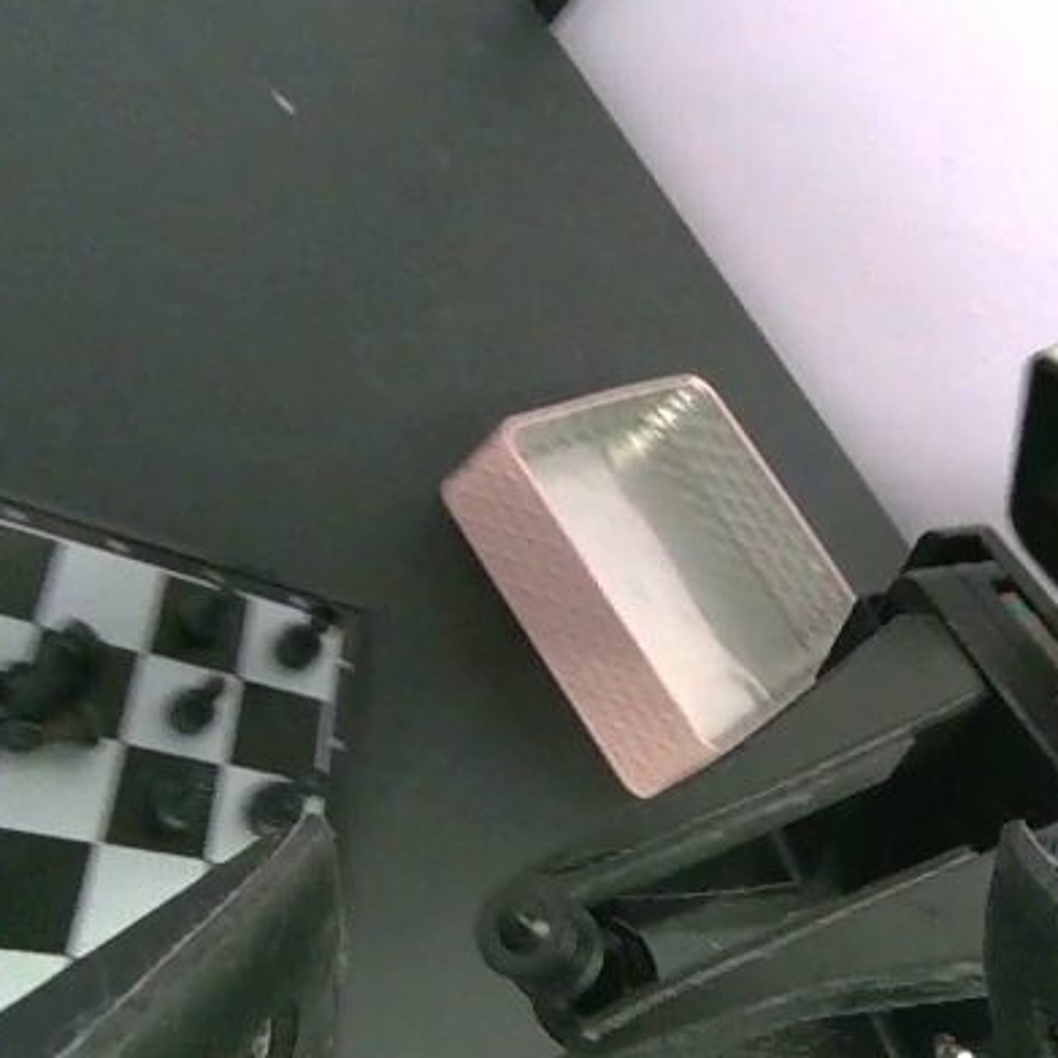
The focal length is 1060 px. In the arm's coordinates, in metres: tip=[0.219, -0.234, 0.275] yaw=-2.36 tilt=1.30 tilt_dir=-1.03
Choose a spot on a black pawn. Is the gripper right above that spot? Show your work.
Black pawn: pixel (299, 639)
Going straight down, the gripper lands: below the image
Error right in the image ≈ 0.027 m
Error up in the image ≈ 0.182 m
Image right, in the arm's axes = (cos(yaw), sin(yaw)) = (cos(-2.36), sin(-2.36)) = (-0.710, -0.704)
Image up, in the arm's axes = (-sin(yaw), cos(yaw)) = (0.704, -0.710)
Move = error right * image right + error up * image up = 0.027 * (-0.710, -0.704) + 0.182 * (0.704, -0.710) = (0.109, -0.148) m
New position = tip + move = (0.219, -0.234) + (0.109, -0.148) = (0.328, -0.382) m
Distance to move = sqrt(0.109^2 + (-0.148)^2) = 0.184 m
Lined up (within 0.02 m)? 0.184 >= 0.02, so no
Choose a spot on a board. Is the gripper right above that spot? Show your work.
Board: pixel (12, 861)
Going straight down, the gripper lands: below the image
Error right in the image ≈ -0.026 m
Error up in the image ≈ 0.085 m
Image right, in the arm's axes = (cos(yaw), sin(yaw)) = (cos(-2.36), sin(-2.36)) = (-0.710, -0.704)
Image up, in the arm's axes = (-sin(yaw), cos(yaw)) = (0.704, -0.710)
Move = error right * image right + error up * image up = -0.026 * (-0.710, -0.704) + 0.085 * (0.704, -0.710) = (0.078, -0.042) m
New position = tip + move = (0.219, -0.234) + (0.078, -0.042) = (0.297, -0.276) m
Distance to move = sqrt(0.078^2 + (-0.042)^2) = 0.089 m
Lined up (within 0.02 m)? 0.089 >= 0.02, so no
